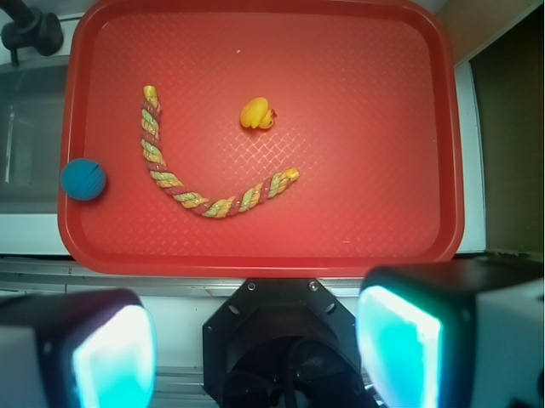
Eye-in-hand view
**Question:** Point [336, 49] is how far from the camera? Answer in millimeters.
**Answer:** Maybe 292 mm.

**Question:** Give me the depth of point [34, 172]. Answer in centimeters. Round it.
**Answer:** Maybe 29 cm.

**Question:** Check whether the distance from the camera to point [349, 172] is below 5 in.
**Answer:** No

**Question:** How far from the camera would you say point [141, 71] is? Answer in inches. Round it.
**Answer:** I'd estimate 11 in.

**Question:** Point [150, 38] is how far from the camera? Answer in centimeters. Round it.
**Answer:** Somewhere near 29 cm.

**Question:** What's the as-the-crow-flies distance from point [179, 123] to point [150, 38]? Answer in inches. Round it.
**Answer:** approx 4 in

